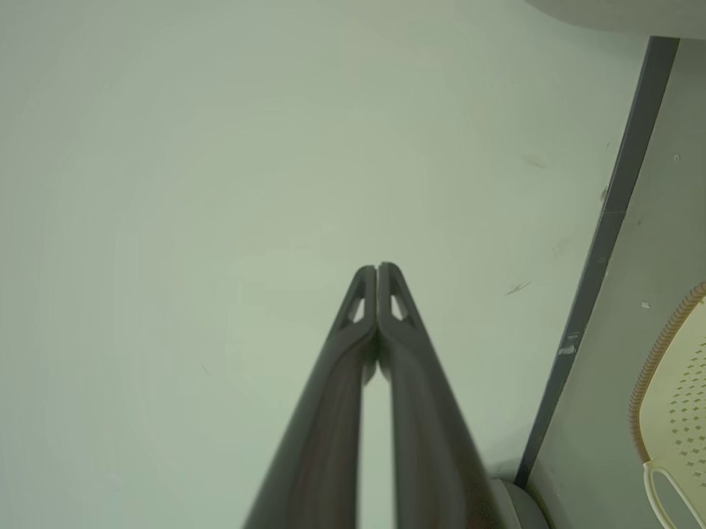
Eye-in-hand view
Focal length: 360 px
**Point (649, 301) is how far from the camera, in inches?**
The camera is 22.8 in from point (649, 301).

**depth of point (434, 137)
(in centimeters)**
51.1 cm, roughly.

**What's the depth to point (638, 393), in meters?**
The camera is 0.435 m from point (638, 393).

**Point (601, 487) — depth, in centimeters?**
Approximately 76.9 cm.

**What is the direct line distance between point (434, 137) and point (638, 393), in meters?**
Roughly 0.421 m in a straight line.

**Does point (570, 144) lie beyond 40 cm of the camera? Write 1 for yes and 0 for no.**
1

